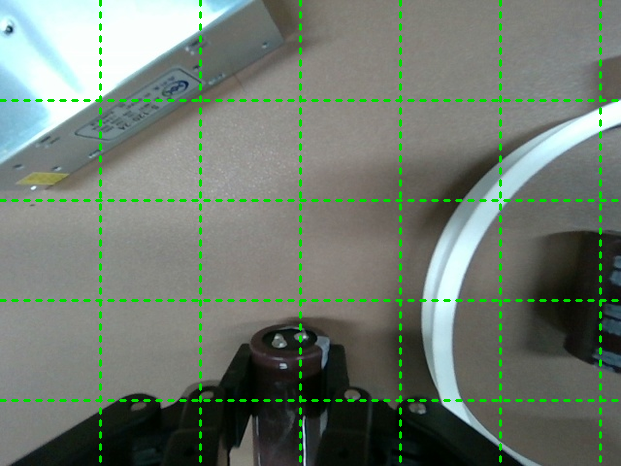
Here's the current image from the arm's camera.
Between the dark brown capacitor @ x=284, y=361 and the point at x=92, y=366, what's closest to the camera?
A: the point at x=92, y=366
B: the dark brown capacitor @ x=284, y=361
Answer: B
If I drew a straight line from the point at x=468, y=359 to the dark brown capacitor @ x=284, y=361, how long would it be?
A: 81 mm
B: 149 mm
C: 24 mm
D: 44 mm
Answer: A
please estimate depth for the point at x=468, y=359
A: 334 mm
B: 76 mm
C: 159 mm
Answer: C
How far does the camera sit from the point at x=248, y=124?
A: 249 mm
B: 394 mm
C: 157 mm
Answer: C
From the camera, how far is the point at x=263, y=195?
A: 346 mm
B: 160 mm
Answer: B
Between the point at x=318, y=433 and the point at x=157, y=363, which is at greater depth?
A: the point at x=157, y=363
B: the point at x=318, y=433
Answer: A
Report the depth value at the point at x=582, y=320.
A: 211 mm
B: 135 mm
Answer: B
